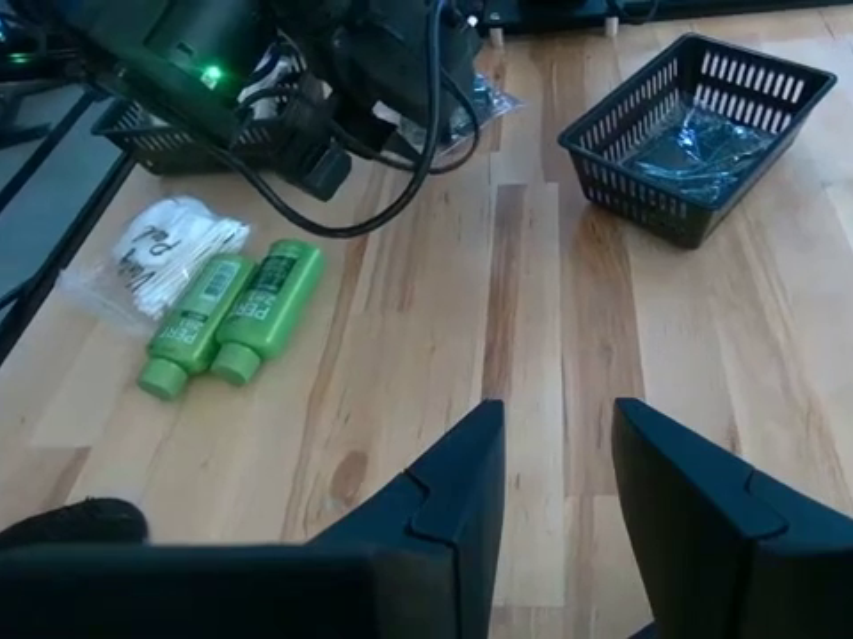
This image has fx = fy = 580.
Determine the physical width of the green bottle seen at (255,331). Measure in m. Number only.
0.039
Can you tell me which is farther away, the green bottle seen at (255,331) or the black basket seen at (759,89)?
black basket
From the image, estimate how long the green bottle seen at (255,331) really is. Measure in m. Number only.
0.097
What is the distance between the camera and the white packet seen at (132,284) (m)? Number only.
0.375
